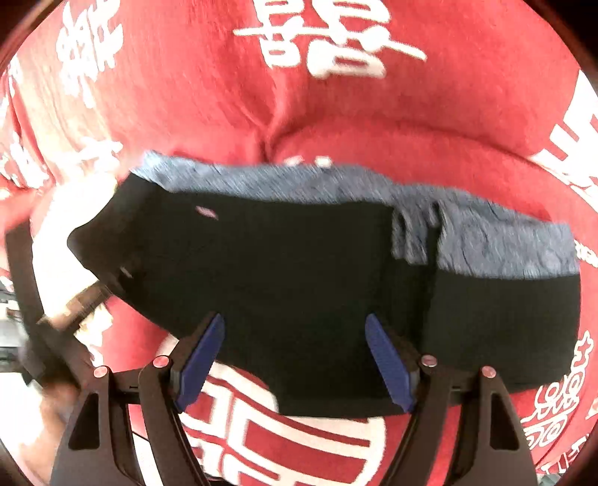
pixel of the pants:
(299, 280)
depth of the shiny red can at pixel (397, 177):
can't see any shiny red can
